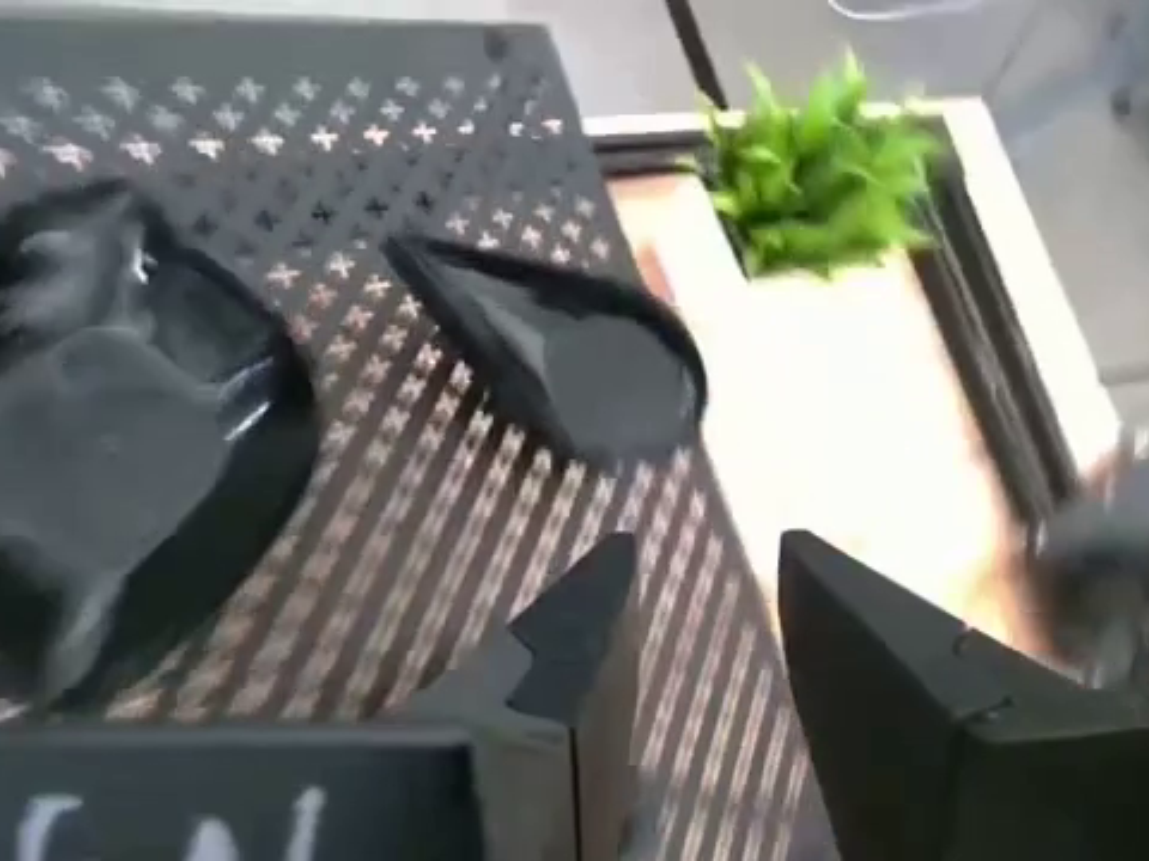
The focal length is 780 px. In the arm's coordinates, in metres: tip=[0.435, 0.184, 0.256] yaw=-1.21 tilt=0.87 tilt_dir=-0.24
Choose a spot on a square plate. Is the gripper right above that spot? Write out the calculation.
Square plate: pixel (75, 455)
Spot straight below the gripper: (428, 636)
Gap right in the picture: about -0.084 m
Gap up in the picture: about 0.032 m
Picture right, in the arm's axes = (cos(yaw), sin(yaw)) = (cos(-1.21), sin(-1.21)) = (0.353, -0.936)
Picture up, in the arm's axes = (-sin(yaw), cos(yaw)) = (0.936, 0.353)
Move = gap right * picture right + gap up * picture up = -0.084 * (0.353, -0.936) + 0.032 * (0.936, 0.353) = (0.000, 0.090) m
New position = tip + move = (0.435, 0.184) + (0.000, 0.090) = (0.435, 0.274) m
Length of the move = sqrt(0.000^2 + 0.090^2) = 0.090 m
Lined up (within 0.02 m)? 0.090 >= 0.02, so no
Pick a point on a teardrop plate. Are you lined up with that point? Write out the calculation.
Teardrop plate: pixel (568, 347)
Spot straight below the gripper: (428, 636)
Gap right in the picture: about 0.021 m
Gap up in the picture: about 0.076 m
Picture right, in the arm's axes = (cos(yaw), sin(yaw)) = (cos(-1.21), sin(-1.21)) = (0.353, -0.936)
Picture up, in the arm's axes = (-sin(yaw), cos(yaw)) = (0.936, 0.353)
Move = gap right * picture right + gap up * picture up = 0.021 * (0.353, -0.936) + 0.076 * (0.936, 0.353) = (0.079, 0.007) m
New position = tip + move = (0.435, 0.184) + (0.079, 0.007) = (0.514, 0.191) m
Length of the move = sqrt(0.079^2 + 0.007^2) = 0.079 m
Lined up (within 0.02 m)? 0.079 >= 0.02, so no
